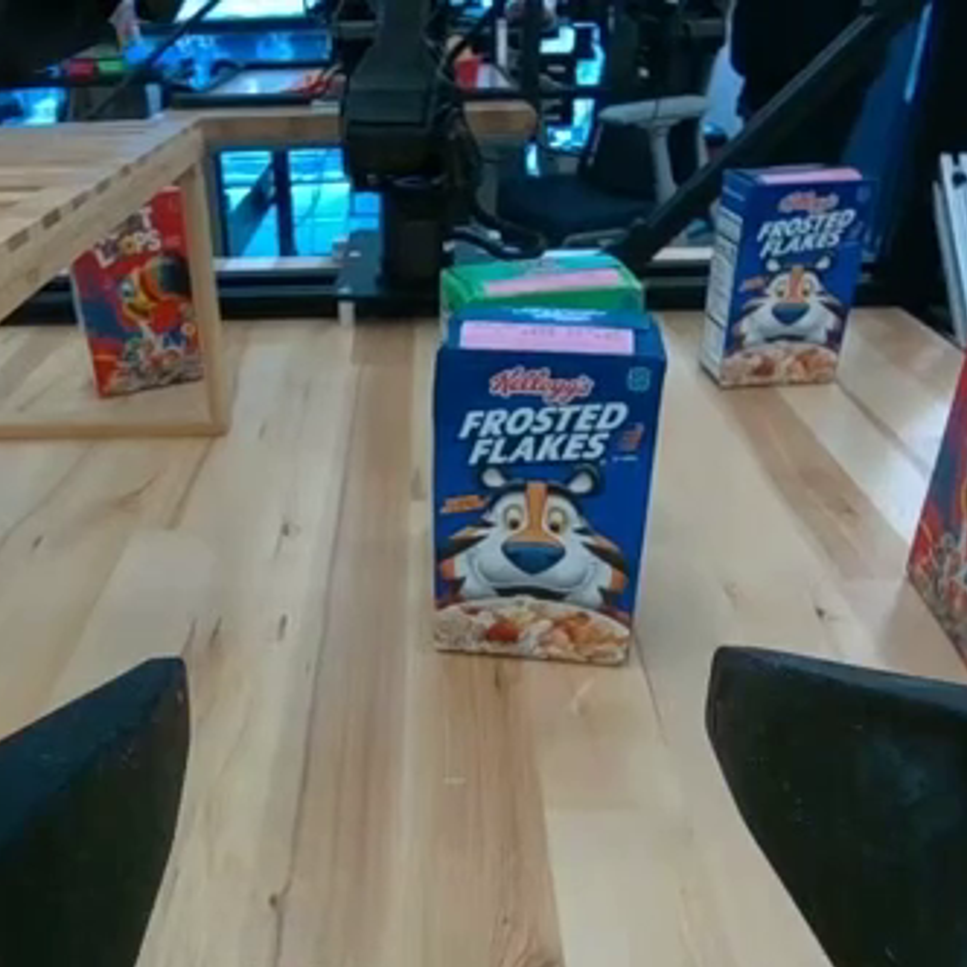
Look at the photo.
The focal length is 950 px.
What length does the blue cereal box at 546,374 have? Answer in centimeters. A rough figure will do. 13 centimeters
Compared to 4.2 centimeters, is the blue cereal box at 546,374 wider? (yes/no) yes
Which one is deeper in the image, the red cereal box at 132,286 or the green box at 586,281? the red cereal box
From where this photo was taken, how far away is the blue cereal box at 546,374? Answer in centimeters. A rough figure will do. 31 centimeters
